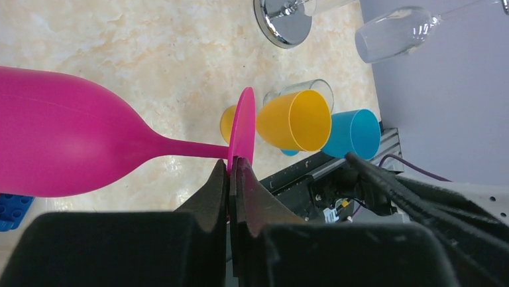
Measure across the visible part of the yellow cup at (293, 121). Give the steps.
Actual size ≈ 7.2 cm
Opposite edges: (293, 93), (293, 149)
Size in pixels = 149 - 93 = 56 px
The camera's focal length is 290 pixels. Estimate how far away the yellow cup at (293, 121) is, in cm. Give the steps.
Distance = focal length × actual size / size in pixels = 290 × 7.2 / 56 = 37.3 cm
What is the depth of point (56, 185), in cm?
14.9
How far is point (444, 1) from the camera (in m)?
0.673
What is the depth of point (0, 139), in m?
0.138
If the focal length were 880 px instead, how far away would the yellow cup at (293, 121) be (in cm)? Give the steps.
Distance = focal length × actual size / size in pixels = 880 × 7.2 / 56 = 113.1 cm
